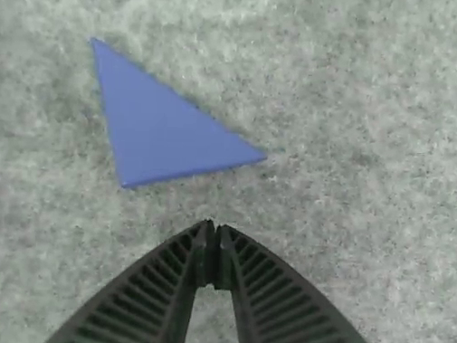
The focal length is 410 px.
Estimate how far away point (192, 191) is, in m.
0.138
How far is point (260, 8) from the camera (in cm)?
14.6
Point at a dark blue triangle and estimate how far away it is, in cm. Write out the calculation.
Location: (159, 125)
Edges: (120, 182), (179, 96)
Size in pixels = √((179 − 120)² + (182 − 96)²) = 104 px
True size ≈ 3.3 cm
Depth = focal length × true size ÷ size in pixels = 410 × 3.3 ÷ 104 = 13.0 cm
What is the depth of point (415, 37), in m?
0.155
